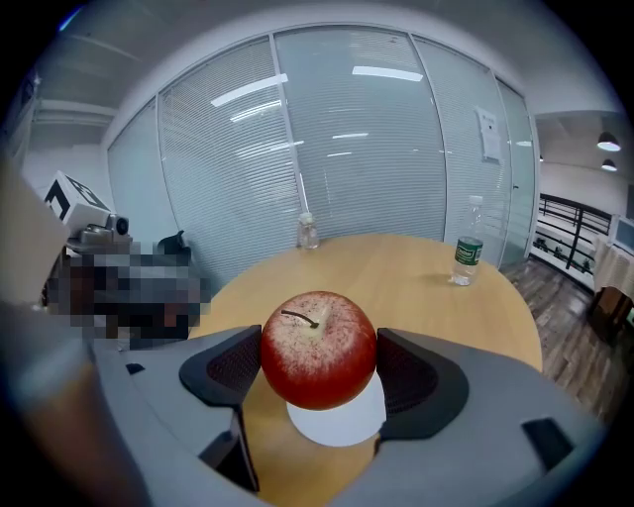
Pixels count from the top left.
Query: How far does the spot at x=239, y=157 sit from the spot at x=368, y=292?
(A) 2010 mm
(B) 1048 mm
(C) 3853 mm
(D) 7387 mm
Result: (B)
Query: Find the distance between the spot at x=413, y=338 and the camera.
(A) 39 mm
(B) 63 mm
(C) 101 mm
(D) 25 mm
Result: (B)
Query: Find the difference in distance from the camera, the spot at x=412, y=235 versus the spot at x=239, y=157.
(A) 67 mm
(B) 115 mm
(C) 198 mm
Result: (C)
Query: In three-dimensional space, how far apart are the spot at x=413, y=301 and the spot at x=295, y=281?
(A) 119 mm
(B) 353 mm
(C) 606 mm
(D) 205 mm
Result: (B)
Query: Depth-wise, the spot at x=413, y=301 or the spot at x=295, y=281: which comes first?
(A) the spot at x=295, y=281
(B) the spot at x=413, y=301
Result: (B)
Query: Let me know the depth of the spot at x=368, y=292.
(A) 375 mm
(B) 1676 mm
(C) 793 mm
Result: (A)
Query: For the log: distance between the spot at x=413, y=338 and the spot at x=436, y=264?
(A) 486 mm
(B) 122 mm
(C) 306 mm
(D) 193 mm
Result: (A)
